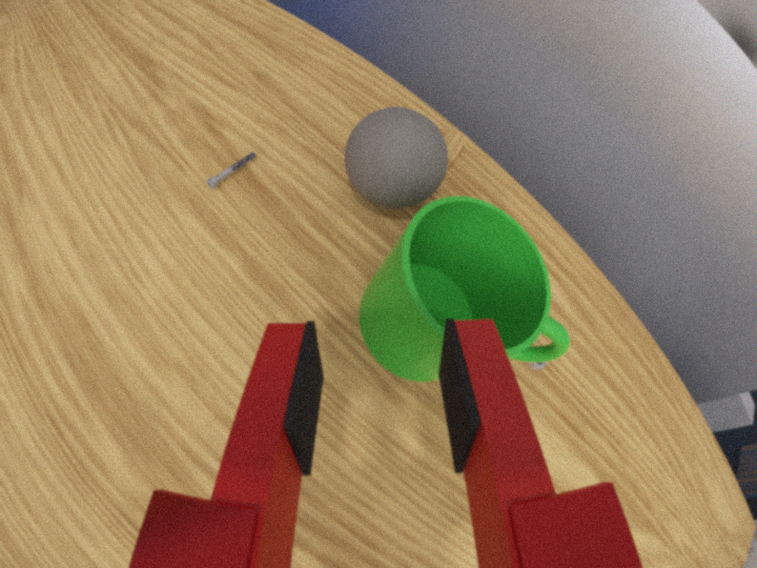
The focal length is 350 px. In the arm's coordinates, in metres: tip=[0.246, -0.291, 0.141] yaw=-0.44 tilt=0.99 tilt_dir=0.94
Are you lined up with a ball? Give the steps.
Ball: pixel (395, 158)
Where the gripper would land if it went straight down: (330, 384)
Offset right in the picture ≈ 0.022 m
Offset up in the picture ≈ 0.113 m
Picture right, in the arm's axes = (cos(yaw), sin(yaw)) = (cos(-0.44), sin(-0.44)) = (0.905, -0.426)
Picture up, in the arm's axes = (-sin(yaw), cos(yaw)) = (0.426, 0.905)
Move = offset right × picture right + offset up × picture up = 0.022 × (0.905, -0.426) + 0.113 × (0.426, 0.905) = (0.068, 0.093) m
New position = tip + move = (0.246, -0.291) + (0.068, 0.093) = (0.314, -0.198) m
Distance to move = √(0.068² + 0.093²) = 0.115 m
Lined up (within 0.02 m)? 0.115 ≥ 0.02, so no
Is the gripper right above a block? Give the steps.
Block: pixel (454, 143)
Where the gripper would land if it went straight down: (330, 384)
Offset right in the picture ≈ 0.088 m
Offset up in the picture ≈ 0.185 m
Picture right, in the arm's axes = (cos(yaw), sin(yaw)) = (cos(-0.44), sin(-0.44)) = (0.905, -0.426)
Picture up, in the arm's axes = (-sin(yaw), cos(yaw)) = (0.426, 0.905)
Move = offset right × picture right + offset up × picture up = 0.088 × (0.905, -0.426) + 0.185 × (0.426, 0.905) = (0.158, 0.130) m
New position = tip + move = (0.246, -0.291) + (0.158, 0.130) = (0.404, -0.161) m
Distance to move = √(0.158² + 0.130²) = 0.205 m
Lined up (within 0.02 m)? 0.205 ≥ 0.02, so no
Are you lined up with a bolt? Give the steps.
Bolt: pixel (229, 170)
Where the gripper would land if it went straight down: (330, 384)
Offset right in the picture ≈ -0.074 m
Offset up in the picture ≈ 0.130 m
Picture right, in the arm's axes = (cos(yaw), sin(yaw)) = (cos(-0.44), sin(-0.44)) = (0.905, -0.426)
Picture up, in the arm's axes = (-sin(yaw), cos(yaw)) = (0.426, 0.905)
Move = offset right × picture right + offset up × picture up = -0.074 × (0.905, -0.426) + 0.130 × (0.426, 0.905) = (-0.012, 0.149) m
New position = tip + move = (0.246, -0.291) + (-0.012, 0.149) = (0.234, -0.142) m
Distance to move = √((-0.012)² + 0.149²) = 0.149 m
Lined up (within 0.02 m)? 0.149 ≥ 0.02, so no
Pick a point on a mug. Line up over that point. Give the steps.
Mug: pixel (458, 283)
Where the gripper would land if it went straight down: (330, 384)
Offset right in the picture ≈ 0.080 m
Offset up in the picture ≈ 0.065 m
Picture right, in the arm's axes = (cos(yaw), sin(yaw)) = (cos(-0.44), sin(-0.44)) = (0.905, -0.426)
Picture up, in the arm's axes = (-sin(yaw), cos(yaw)) = (0.426, 0.905)
Move = offset right × picture right + offset up × picture up = 0.080 × (0.905, -0.426) + 0.065 × (0.426, 0.905) = (0.100, 0.025) m
New position = tip + move = (0.246, -0.291) + (0.100, 0.025) = (0.346, -0.266) m
Distance to move = √(0.100² + 0.025²) = 0.103 m
Lined up to begin with (within 0.02 m)? 0.103 ≥ 0.02, so no
